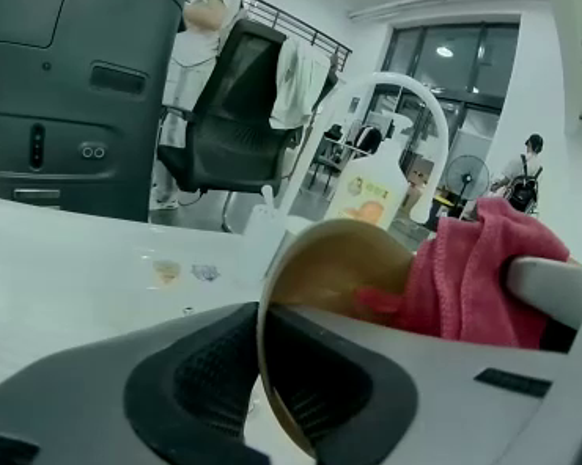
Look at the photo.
**Question:** For my depth test, please say which of pixel <69, 311> and pixel <291, 222> is the farther object. Reply in plain English.
**Answer:** It's pixel <291, 222>.

**Question:** If you stretched a string from pixel <69, 311> straight to pixel <260, 143>, how long would it be? No need to be exact. Reply in plain English.
**Answer:** roughly 35 in

**Question:** So which is further, pixel <93, 179> or pixel <260, 143>? Reply in plain English.
**Answer:** The farther one is pixel <260, 143>.

**Question:** what is distance of pixel <299, 172> to the camera
No need to be exact. Reply in plain English.
**Answer:** 12 in.

**Question:** Pixel <348, 352> is how far from the camera? No need to be exact. Reply in plain English.
**Answer:** Looks like 3 in.

